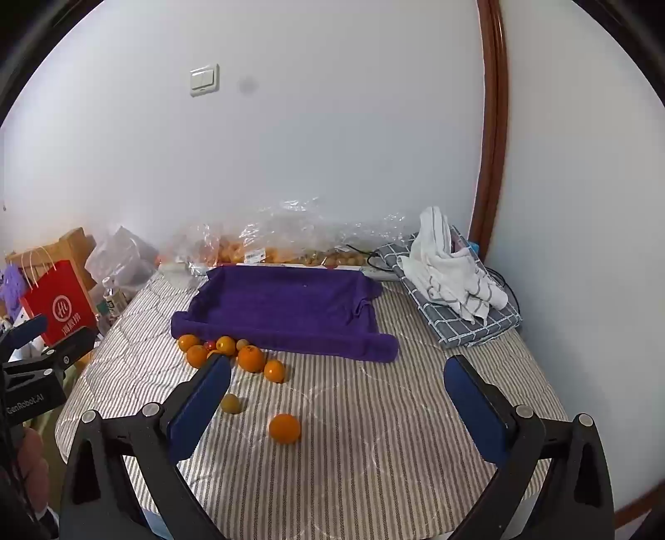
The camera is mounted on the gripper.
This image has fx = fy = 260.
Which is nearer to the camera, would you say: pixel 464,254 or pixel 504,164? Answer: Pixel 464,254.
What distance is pixel 394,353 from the camera at? Report lengths in cm. Answer: Approximately 39.1cm.
How far is pixel 504,164 away from pixel 334,155? Report lengths in cm. Answer: Approximately 48.0cm.
How far do you reckon pixel 289,81 is from pixel 464,254? Report lengths in cm. Answer: Approximately 58.8cm.
Depth-wise, pixel 427,404 or pixel 392,86: which comes first? Answer: Pixel 427,404.
What's the depth of pixel 334,155 in this frame? Report lengths in cm. Answer: Approximately 60.1cm.
